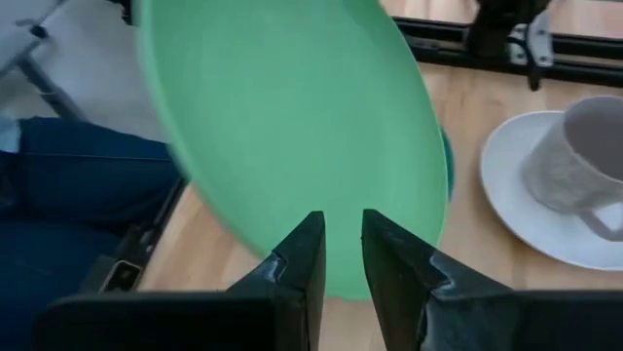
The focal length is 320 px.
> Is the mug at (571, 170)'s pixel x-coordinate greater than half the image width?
yes
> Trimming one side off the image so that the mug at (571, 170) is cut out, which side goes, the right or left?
right
